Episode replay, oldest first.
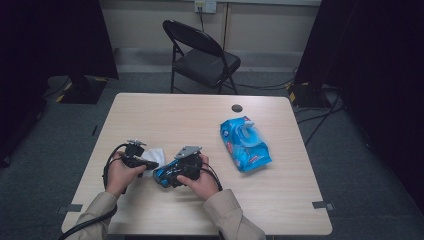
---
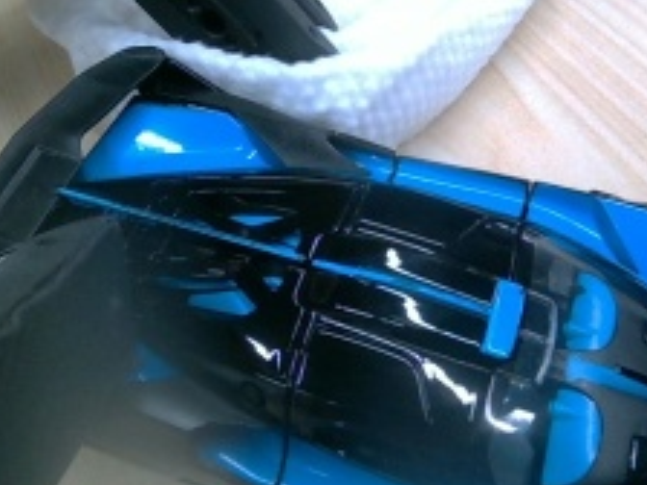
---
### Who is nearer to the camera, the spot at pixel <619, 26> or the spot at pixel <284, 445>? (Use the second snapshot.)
the spot at pixel <284, 445>

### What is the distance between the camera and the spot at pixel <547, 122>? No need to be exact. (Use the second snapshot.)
approximately 14 centimetres

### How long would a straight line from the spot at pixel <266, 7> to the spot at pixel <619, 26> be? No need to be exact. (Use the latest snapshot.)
approximately 9 centimetres

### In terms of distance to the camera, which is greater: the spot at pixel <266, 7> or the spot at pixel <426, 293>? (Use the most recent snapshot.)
the spot at pixel <266, 7>

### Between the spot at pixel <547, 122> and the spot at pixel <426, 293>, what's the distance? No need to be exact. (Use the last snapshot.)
approximately 8 centimetres

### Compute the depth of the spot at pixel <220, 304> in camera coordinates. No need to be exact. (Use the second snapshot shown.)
approximately 10 centimetres

